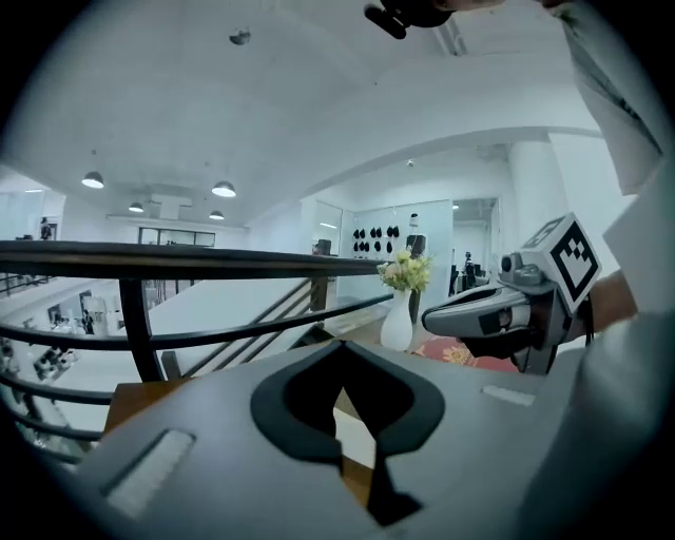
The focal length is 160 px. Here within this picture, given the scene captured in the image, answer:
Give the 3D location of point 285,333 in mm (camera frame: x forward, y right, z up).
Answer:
(2009, -742, -914)

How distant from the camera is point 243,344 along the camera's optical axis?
160.5cm

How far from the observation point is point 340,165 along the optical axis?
1.890m

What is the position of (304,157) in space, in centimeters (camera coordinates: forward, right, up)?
(245.6, -62.8, 193.9)

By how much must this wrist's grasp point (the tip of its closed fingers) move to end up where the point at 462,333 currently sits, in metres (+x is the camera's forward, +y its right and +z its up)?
(0.015, 0.111, -0.012)

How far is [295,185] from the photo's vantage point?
8.643ft

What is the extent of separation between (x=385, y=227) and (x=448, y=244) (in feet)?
4.845

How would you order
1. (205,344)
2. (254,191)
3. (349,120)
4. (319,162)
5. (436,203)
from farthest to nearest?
(254,191) → (436,203) → (319,162) → (349,120) → (205,344)

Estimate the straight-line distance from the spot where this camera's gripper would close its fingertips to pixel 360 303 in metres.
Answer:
0.710

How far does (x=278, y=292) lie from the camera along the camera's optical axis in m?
2.033

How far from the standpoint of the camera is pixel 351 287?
3.841 metres

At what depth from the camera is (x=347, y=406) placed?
0.818ft

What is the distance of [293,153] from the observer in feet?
8.849

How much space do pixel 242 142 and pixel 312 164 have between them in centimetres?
174.0

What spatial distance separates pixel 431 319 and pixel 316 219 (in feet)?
12.032

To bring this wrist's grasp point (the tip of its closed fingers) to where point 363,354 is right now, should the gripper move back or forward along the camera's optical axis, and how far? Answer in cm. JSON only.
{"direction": "back", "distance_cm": 2.4}

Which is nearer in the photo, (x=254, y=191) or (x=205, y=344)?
(x=205, y=344)

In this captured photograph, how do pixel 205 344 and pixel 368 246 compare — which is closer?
pixel 205 344

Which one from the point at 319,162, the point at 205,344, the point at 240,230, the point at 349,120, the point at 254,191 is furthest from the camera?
the point at 240,230

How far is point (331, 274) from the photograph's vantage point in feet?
2.043

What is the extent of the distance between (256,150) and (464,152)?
4.107 m

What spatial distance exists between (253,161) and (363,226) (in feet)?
10.342

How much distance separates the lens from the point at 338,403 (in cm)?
25.6

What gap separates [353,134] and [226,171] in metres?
3.449

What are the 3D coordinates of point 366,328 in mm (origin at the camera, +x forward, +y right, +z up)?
(635, 112, -258)

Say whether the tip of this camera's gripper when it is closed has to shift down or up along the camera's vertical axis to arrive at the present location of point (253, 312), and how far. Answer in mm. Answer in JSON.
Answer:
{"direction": "down", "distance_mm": 502}

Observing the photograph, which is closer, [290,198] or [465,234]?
[290,198]
